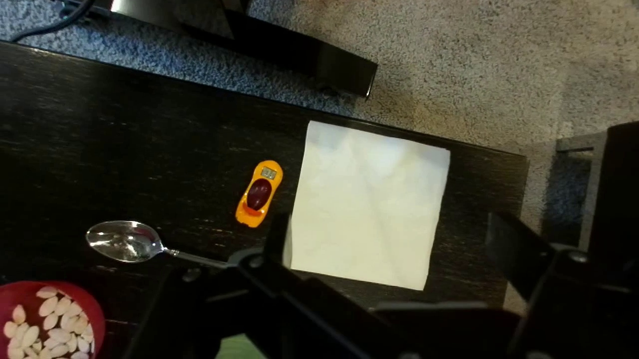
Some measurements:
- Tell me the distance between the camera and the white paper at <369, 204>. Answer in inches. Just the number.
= 16.3
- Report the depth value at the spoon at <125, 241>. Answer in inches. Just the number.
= 14.8
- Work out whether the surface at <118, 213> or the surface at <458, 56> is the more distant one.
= surface at <458, 56>
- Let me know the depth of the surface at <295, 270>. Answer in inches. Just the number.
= 16.1
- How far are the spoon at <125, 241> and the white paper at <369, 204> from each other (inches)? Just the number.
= 10.2
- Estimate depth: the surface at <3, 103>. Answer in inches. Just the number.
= 15.1
